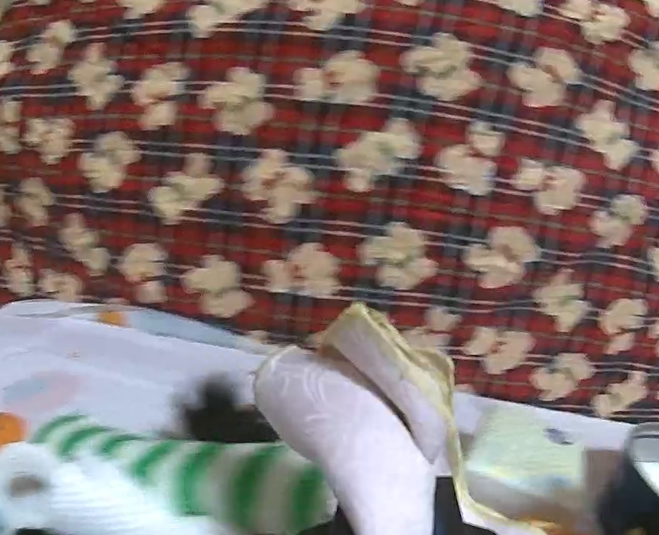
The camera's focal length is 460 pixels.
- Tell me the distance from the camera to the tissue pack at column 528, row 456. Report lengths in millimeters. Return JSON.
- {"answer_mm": 284}
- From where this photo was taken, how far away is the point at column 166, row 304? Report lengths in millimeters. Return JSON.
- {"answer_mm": 528}
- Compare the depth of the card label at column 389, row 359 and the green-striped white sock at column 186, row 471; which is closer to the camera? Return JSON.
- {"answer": "card label"}
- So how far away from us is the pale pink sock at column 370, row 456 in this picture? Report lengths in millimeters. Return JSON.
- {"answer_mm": 95}
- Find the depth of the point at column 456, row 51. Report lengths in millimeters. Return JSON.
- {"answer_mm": 427}
